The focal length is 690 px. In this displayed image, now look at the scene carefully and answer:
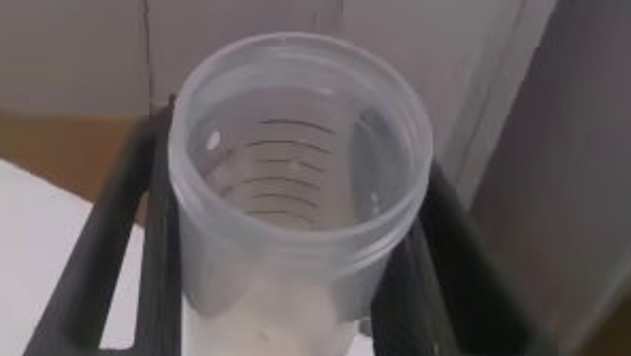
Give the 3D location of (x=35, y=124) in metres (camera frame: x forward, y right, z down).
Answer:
(1.601, -0.682, -0.129)

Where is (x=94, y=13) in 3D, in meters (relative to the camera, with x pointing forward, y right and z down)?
(1.351, -0.449, -0.334)

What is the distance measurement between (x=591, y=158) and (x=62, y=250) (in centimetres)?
82.4

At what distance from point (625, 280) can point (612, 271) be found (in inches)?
0.80

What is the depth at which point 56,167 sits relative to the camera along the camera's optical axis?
1520 mm

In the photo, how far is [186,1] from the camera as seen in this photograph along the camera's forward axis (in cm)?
128.2

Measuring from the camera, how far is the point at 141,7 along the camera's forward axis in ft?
4.408

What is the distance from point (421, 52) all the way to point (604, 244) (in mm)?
422

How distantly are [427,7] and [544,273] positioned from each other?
0.565 m

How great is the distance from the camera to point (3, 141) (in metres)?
1.565

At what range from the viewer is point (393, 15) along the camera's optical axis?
101.1cm

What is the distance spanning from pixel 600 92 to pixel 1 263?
0.833 meters

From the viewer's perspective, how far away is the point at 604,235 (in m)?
1.100

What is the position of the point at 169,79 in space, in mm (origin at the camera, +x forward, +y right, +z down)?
(1454, -316, -210)

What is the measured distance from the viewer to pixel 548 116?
3.638 ft

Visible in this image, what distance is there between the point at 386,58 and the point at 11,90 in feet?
3.025

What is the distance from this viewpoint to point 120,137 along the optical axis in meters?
1.589

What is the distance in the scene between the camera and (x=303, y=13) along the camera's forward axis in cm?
120.3
